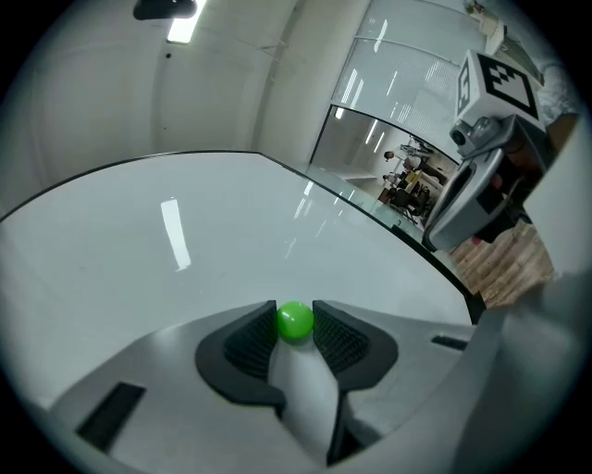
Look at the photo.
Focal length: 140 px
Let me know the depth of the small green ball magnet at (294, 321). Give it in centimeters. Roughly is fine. 10 cm
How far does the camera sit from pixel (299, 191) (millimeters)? 325 mm
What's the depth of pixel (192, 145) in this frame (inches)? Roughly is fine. 63 in
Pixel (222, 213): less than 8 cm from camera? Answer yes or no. no
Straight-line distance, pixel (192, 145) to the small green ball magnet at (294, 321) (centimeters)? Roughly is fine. 257 cm
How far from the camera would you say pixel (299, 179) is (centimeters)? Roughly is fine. 40 cm
